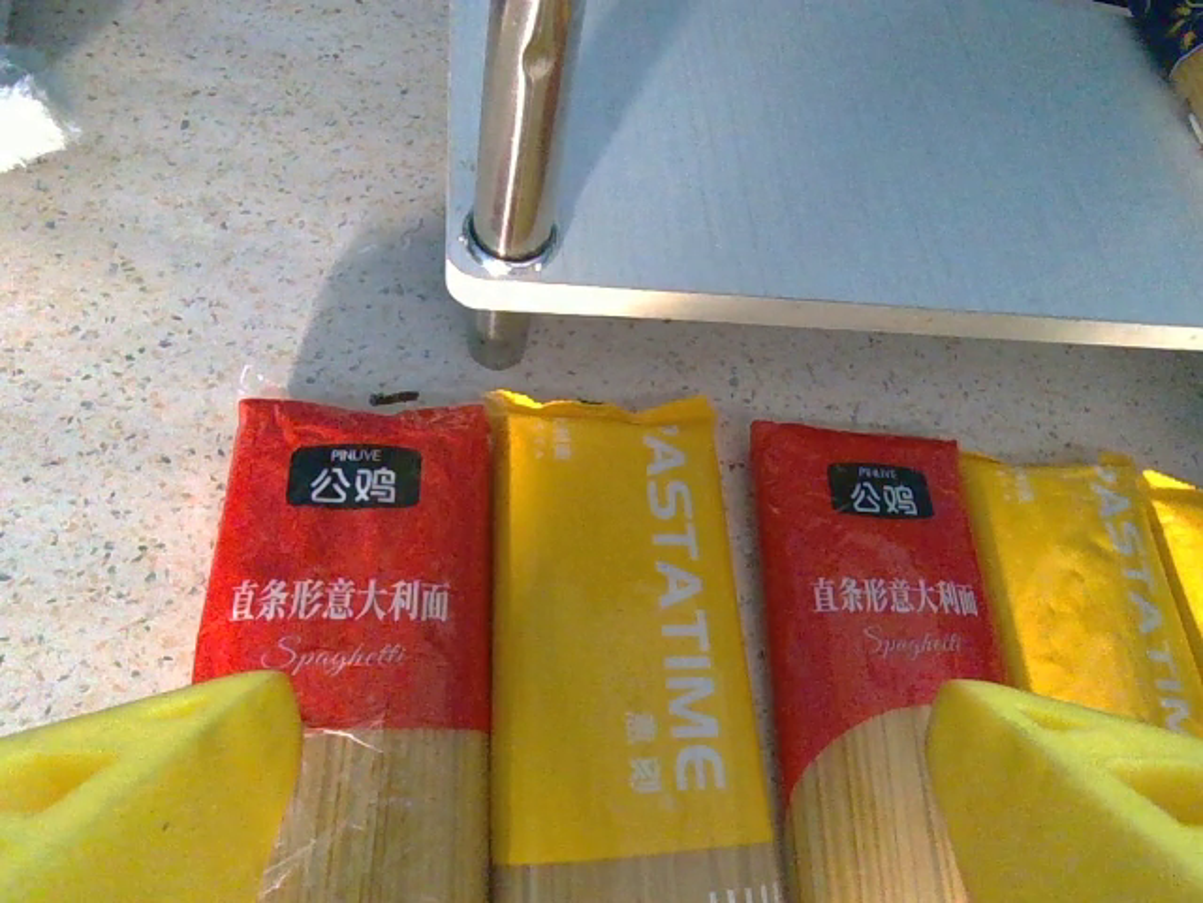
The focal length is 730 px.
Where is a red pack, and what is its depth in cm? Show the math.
Pixel: (348, 584)
Edge pixels: (340, 726), (350, 412)
Apparent span = √((350 - 340)² + (726 - 412)²) = 314 px
True span ≈ 9.6 cm
Depth = focal length × true span / apparent span = 730 × 9.6 / 314 = 22.3 cm
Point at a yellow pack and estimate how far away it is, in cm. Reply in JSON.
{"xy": [1083, 606], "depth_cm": 26.4}
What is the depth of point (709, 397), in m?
0.302
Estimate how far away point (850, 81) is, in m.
0.306
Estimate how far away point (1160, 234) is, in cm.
30.3
